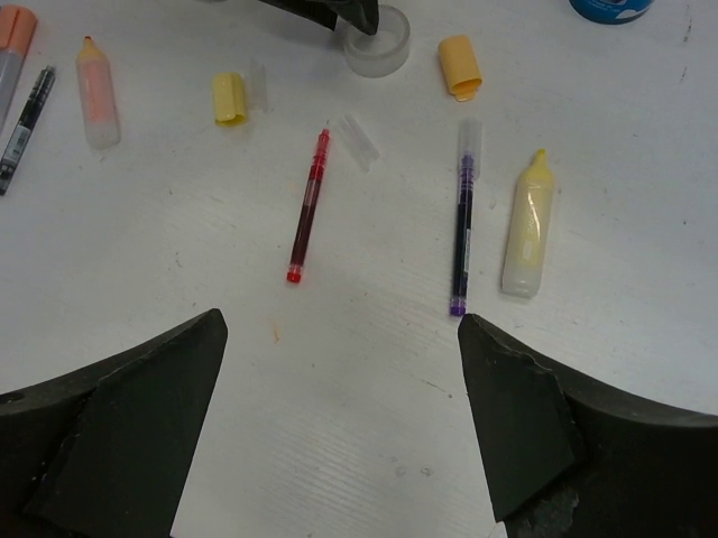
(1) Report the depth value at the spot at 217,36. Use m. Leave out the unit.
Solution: 0.358
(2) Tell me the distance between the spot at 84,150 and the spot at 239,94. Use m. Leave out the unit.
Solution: 0.134
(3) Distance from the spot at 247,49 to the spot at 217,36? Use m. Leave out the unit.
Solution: 0.031
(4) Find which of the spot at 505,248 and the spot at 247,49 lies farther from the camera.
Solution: spot at 247,49
